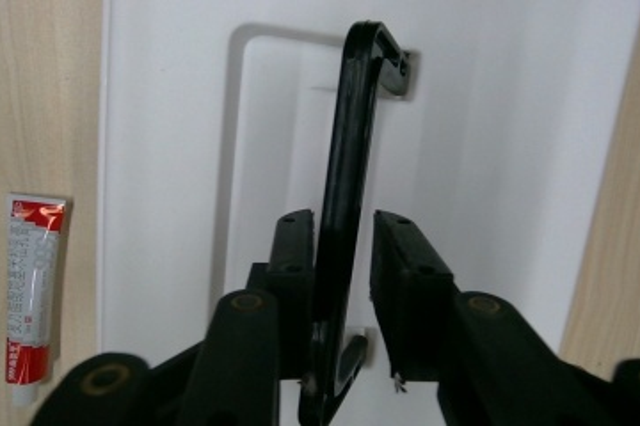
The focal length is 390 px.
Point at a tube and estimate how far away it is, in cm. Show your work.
Location: (36, 212)
Edge pixels: (34, 400), (36, 198)
Apparent size = √((36 − 34)² + (400 − 198)²) = 202 px
Physical size ≈ 13.3 cm
Distance = focal length × physical size / apparent size = 390 × 13.3 / 202 = 25.7 cm
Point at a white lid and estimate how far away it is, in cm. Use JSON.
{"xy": [22, 391], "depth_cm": 24.3}
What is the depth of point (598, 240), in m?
0.33
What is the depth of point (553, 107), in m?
0.30
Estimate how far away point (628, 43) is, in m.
0.30
